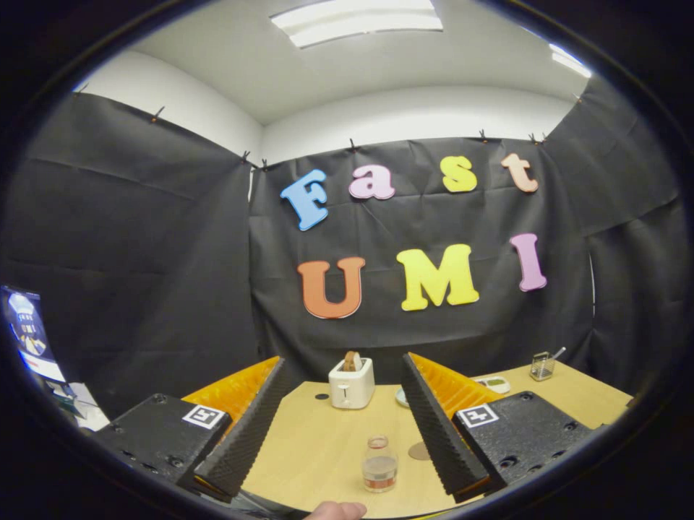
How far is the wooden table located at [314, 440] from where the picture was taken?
Estimated at 45.1 cm.
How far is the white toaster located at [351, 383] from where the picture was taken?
Estimated at 65.9 cm.
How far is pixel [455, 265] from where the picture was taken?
Estimated at 97.8 cm.
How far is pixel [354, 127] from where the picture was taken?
Estimated at 177.7 cm.
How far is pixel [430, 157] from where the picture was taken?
Estimated at 115.4 cm.
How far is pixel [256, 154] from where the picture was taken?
Estimated at 209.2 cm.
